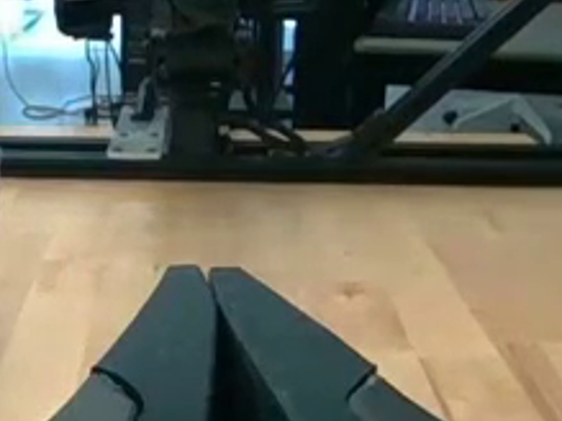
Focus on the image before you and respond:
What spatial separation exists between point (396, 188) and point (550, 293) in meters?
0.211

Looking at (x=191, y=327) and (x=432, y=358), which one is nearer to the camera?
(x=191, y=327)

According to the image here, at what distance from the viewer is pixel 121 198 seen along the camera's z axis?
0.713 meters

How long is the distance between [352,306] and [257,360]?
475 millimetres

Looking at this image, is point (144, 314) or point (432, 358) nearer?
point (144, 314)

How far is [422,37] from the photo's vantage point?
1.112 m

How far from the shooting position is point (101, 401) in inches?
2.72

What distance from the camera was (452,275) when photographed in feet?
1.983

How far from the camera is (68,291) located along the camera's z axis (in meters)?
0.542

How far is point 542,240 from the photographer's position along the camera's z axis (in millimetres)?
677

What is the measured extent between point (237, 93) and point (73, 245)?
0.254 metres

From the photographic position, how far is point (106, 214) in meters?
0.678

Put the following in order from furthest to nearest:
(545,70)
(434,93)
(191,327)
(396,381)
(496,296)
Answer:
1. (545,70)
2. (434,93)
3. (496,296)
4. (396,381)
5. (191,327)

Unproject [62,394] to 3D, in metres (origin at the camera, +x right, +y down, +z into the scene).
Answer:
(-0.115, 0.097, 0.429)

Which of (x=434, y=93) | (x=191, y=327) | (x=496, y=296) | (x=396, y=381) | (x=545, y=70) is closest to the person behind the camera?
(x=191, y=327)

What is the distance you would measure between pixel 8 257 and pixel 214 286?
1.704 ft

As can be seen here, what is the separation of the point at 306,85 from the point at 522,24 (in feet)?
1.358

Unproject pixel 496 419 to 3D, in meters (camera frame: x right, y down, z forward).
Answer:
(0.104, 0.103, 0.443)

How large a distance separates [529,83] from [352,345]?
2.180 feet

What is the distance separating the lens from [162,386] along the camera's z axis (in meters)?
0.073

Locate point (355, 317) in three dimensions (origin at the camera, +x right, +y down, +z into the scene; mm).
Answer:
(43, 66, 536)

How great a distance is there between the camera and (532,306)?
56.5 cm
